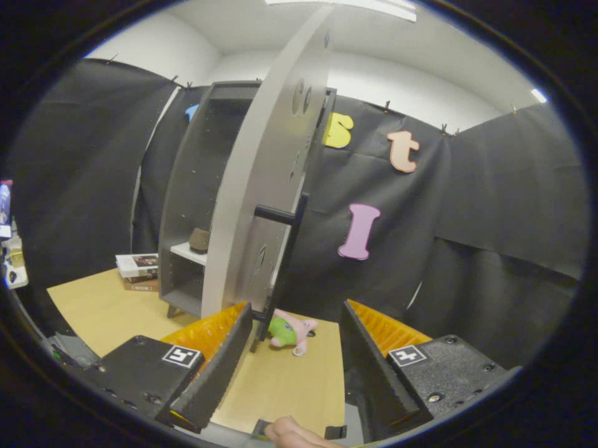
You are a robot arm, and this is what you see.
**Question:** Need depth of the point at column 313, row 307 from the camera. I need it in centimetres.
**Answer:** 92.9 centimetres.

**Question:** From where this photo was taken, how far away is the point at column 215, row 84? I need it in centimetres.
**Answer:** 45.0 centimetres.

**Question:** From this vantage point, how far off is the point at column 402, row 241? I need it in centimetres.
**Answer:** 83.2 centimetres.

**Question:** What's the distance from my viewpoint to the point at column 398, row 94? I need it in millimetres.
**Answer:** 803 millimetres.

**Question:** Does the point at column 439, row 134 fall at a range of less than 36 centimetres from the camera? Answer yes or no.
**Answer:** No.

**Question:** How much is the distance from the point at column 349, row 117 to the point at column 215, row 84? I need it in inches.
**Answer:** 25.0 inches.

